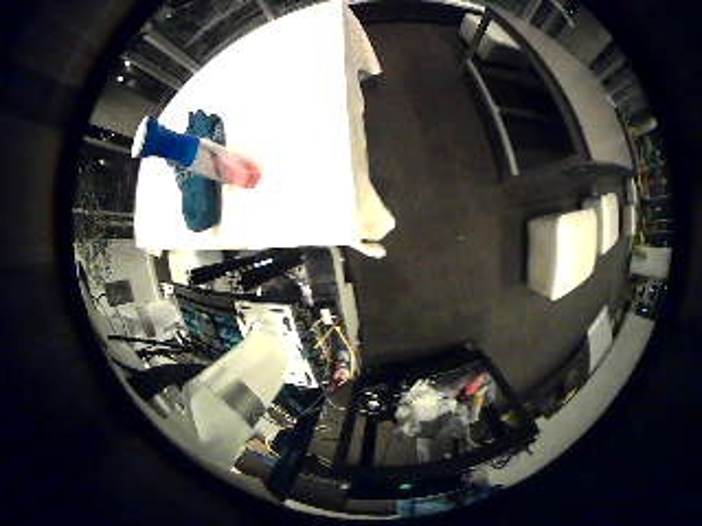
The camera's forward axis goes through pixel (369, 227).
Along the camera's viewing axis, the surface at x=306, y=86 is 31 cm out.
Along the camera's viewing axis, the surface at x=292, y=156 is 30 cm out.
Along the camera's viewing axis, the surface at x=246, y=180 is 26 cm out.
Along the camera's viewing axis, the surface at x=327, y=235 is 29 cm out.
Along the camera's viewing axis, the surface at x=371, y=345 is 88 cm out.
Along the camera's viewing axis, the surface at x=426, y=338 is 88 cm out.
